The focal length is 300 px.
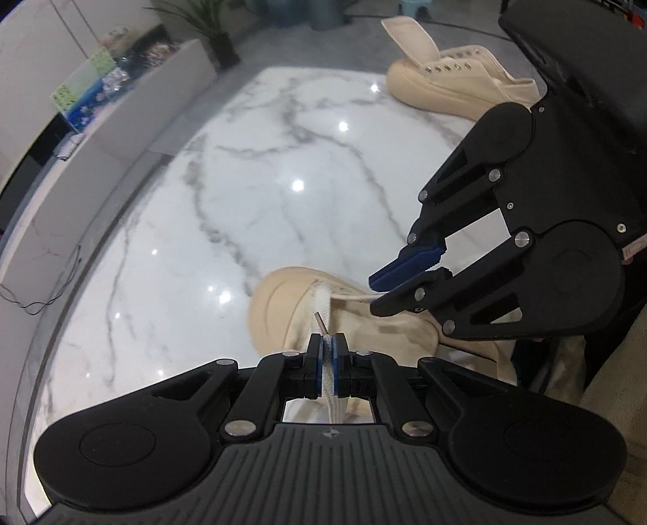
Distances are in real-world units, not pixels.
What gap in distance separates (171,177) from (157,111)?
1.147 m

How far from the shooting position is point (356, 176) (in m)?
0.364

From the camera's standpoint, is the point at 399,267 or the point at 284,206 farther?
the point at 284,206

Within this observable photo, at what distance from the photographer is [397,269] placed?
17.3cm

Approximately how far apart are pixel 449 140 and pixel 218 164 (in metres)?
0.343

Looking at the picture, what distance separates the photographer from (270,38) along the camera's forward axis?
1.579 metres

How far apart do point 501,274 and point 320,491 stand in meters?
0.110

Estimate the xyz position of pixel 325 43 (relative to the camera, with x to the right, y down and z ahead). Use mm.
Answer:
(-23, -1300, 1380)

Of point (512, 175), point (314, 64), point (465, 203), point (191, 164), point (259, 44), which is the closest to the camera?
point (512, 175)

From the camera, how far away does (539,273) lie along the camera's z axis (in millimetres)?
95

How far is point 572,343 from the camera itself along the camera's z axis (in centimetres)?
31.2

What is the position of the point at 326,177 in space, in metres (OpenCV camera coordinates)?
(-0.004, -0.117, 0.373)

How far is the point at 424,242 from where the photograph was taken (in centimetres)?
16.1

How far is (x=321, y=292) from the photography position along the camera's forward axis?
0.729ft

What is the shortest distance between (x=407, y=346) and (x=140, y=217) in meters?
0.444

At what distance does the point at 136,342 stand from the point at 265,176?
0.284m

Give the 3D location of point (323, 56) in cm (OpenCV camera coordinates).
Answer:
(-2.9, -110.9, 129.5)

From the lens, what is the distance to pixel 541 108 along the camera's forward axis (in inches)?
4.11

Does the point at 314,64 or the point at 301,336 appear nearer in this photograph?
the point at 301,336

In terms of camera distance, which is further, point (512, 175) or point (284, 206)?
point (284, 206)

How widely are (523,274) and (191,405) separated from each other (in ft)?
0.397

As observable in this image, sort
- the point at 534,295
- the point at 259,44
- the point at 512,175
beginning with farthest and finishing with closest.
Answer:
the point at 259,44 → the point at 512,175 → the point at 534,295

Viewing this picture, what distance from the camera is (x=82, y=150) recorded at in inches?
36.31
